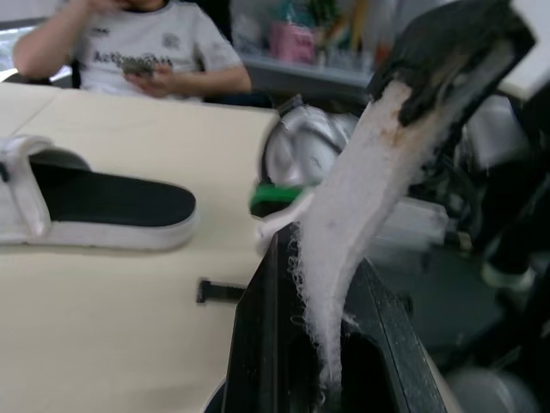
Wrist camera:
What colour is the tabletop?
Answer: The tabletop is a pale cream colour.
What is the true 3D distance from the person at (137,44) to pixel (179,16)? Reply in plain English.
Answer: The person at (137,44) and pixel (179,16) are 16.0 cm apart.
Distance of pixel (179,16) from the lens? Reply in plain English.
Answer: In this image, the depth of pixel (179,16) is roughly 102.1 cm.
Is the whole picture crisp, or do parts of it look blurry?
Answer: Parts of it look blurry, especially the background and the right side.
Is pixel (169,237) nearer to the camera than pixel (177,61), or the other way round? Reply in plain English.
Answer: Comparing how far pixel (177,61) and pixel (169,237) are from the camera, the nearer is pixel (169,237).
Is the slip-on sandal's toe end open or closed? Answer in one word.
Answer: Open
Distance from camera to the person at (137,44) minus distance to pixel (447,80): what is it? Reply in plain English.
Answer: The range offset of the person at (137,44) beyond pixel (447,80) is 90.6 cm.
